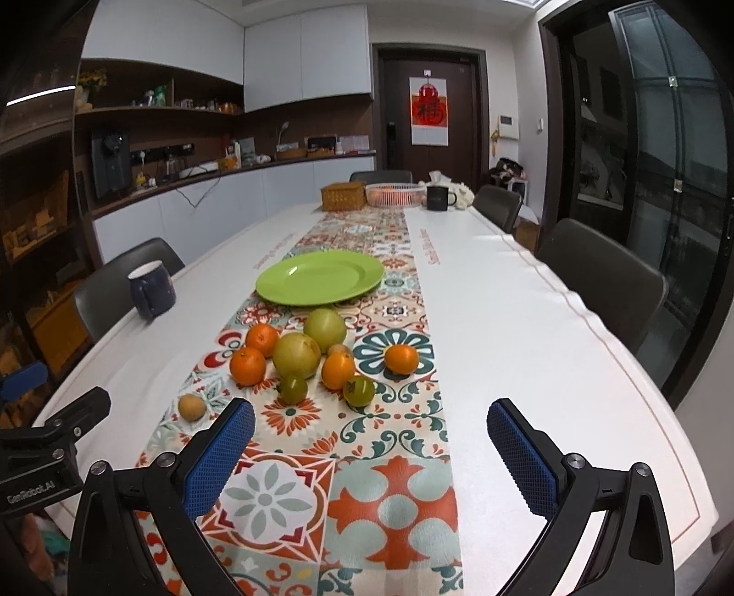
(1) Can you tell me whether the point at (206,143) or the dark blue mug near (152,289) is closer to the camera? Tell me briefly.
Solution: The dark blue mug near (152,289) is nearer.
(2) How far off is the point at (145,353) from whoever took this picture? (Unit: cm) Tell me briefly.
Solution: Its depth is about 32.3 centimeters.
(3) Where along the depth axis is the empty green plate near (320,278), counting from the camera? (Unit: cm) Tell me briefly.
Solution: It's roughly 48.9 centimeters from the lens.
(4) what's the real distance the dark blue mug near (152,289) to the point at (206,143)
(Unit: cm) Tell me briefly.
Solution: My estimate is 205.4 centimeters.
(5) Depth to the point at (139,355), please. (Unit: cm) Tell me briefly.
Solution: Estimated at 31.7 centimeters.
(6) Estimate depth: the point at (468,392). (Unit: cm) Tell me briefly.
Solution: Depth: 26.0 centimeters.
